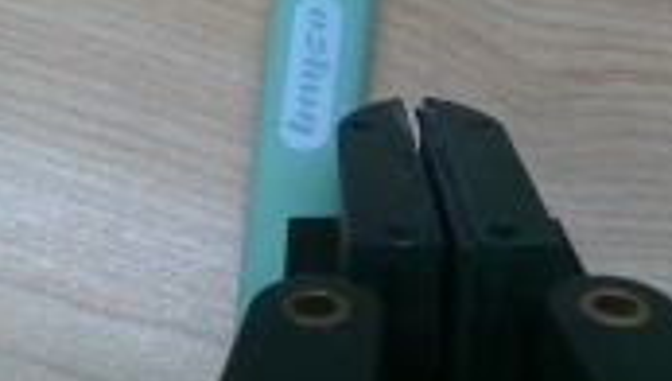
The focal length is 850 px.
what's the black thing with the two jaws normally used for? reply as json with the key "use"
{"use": "gripping and holding objects"}

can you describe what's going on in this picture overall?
a black two-jaw gripper reaches in from the bottom, with its jaws nearly closed. next to it is a long teal strip-shaped item with a pale label, lying on a surface with light wood grain. the photo is a bit blurry.

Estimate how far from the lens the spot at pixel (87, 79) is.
128 millimetres

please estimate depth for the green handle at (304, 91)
106 millimetres

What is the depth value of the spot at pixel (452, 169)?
87 millimetres

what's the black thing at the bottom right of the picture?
a robot-style gripper

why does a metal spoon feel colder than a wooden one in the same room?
metal conducts heat away from your hand faster than wood does.

